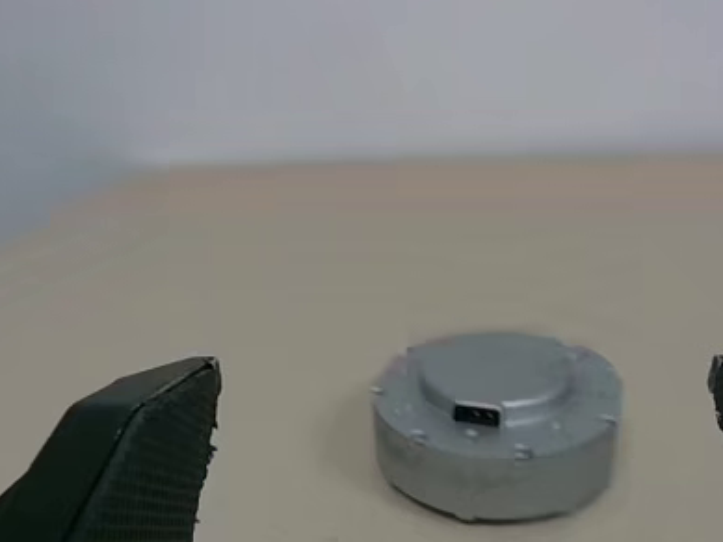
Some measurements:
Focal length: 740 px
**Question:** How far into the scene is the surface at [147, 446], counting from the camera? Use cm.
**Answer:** 7.5

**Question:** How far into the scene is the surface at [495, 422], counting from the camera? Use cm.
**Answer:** 22.5

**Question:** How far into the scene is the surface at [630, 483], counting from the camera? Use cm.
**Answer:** 23.0

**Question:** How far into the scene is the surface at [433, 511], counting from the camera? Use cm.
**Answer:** 23.4

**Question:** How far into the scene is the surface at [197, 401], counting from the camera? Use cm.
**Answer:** 9.2

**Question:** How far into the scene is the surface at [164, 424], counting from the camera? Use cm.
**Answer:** 8.0

